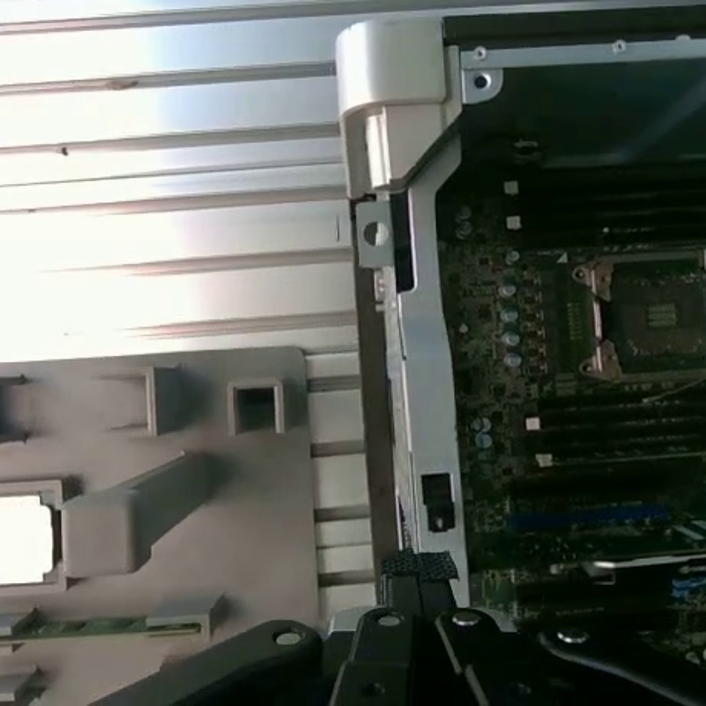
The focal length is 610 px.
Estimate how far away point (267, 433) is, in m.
0.367
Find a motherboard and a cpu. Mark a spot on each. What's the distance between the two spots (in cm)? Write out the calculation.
Motherboard: at (651, 318), depth ≈ 35.9 cm
Cpu: at (14, 539), depth ≈ 34.5 cm
Offset in the image plane ≈ 39.2 cm
Depth offset = 35.9 − 34.5 = 1.4 cm
Distance = √(offset in the image plane² + depth offset²) = √(39.2² + 1.4²) = 39.2 cm
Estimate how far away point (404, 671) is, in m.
0.093
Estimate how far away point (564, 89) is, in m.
0.243
